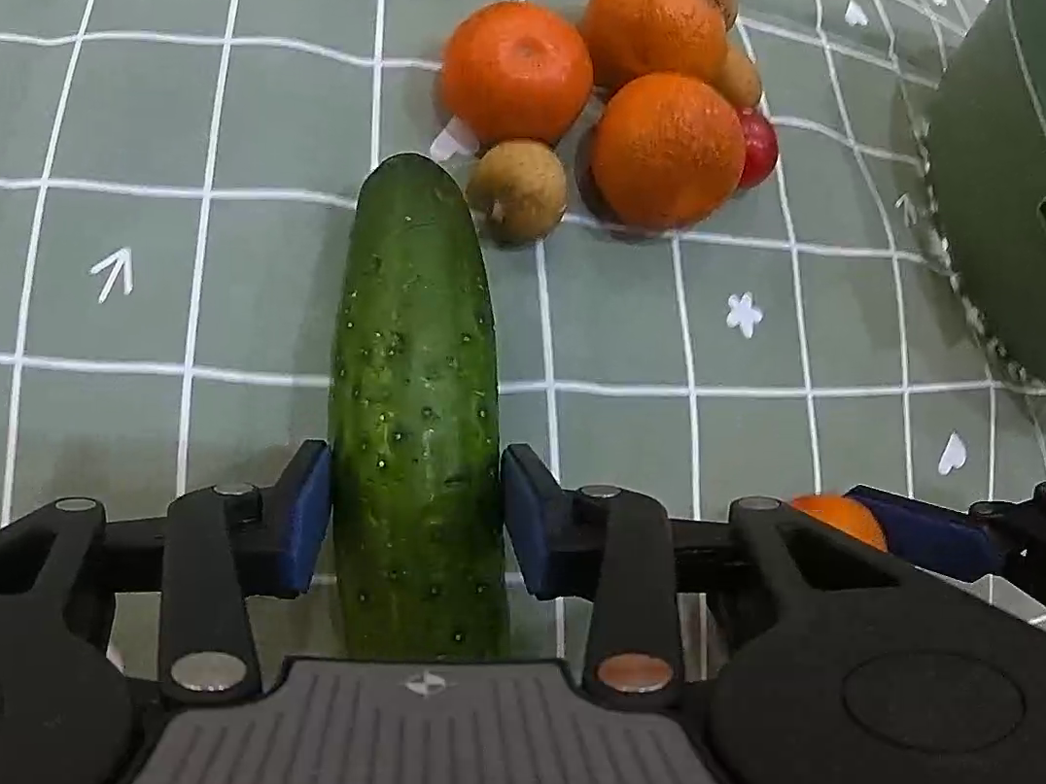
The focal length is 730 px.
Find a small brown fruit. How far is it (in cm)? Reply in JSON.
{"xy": [520, 181], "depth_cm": 18.8}
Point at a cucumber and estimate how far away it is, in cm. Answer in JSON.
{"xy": [412, 392], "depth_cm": 14.4}
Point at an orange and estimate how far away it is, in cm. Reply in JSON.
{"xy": [666, 158], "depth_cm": 18.5}
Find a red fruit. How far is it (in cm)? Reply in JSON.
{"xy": [758, 132], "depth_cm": 21.0}
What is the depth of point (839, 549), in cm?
7.8
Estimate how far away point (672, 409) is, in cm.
19.7
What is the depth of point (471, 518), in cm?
13.7
